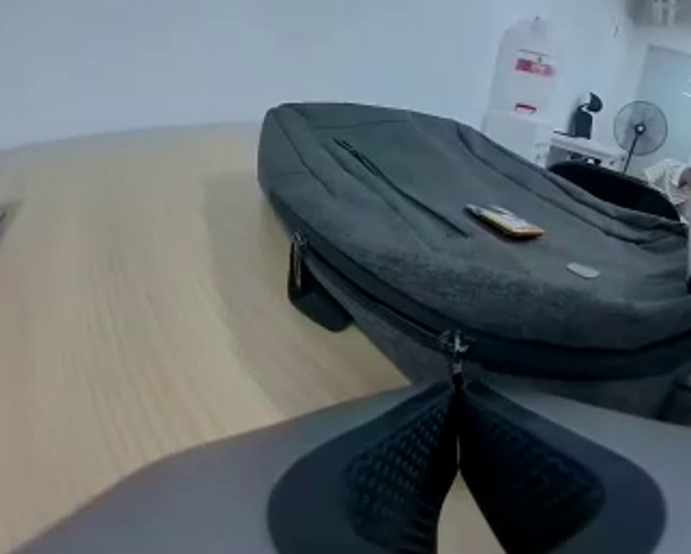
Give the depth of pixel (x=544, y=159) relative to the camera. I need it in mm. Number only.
1350

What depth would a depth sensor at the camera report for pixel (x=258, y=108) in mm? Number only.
746

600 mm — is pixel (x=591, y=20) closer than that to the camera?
no

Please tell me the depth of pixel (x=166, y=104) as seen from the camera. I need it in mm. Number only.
626

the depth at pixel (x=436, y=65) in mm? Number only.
984

